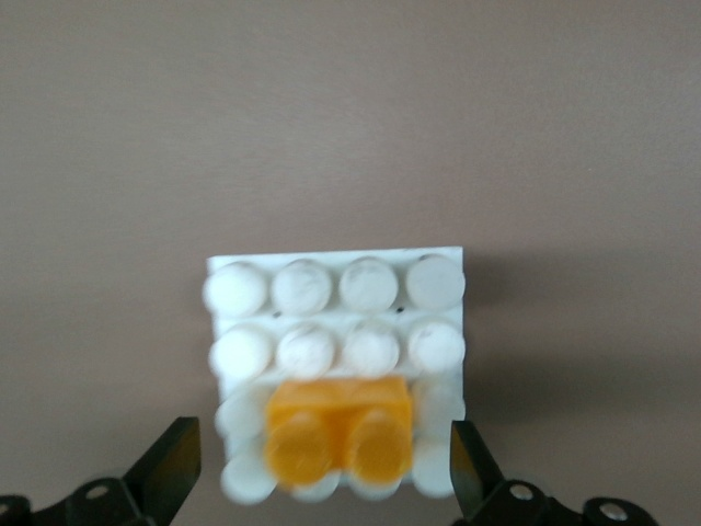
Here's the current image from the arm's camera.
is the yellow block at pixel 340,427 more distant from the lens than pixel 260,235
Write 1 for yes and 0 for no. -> 0
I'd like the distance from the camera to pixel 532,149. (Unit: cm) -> Roughly 21.1 centimetres.
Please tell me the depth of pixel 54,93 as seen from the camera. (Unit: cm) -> I'd estimate 21.0 centimetres.
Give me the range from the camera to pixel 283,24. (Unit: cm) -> Roughly 20.5 centimetres.
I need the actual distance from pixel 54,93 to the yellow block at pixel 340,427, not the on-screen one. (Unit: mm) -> Around 214 millimetres, point to point.
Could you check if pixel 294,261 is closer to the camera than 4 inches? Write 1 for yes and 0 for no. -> 0
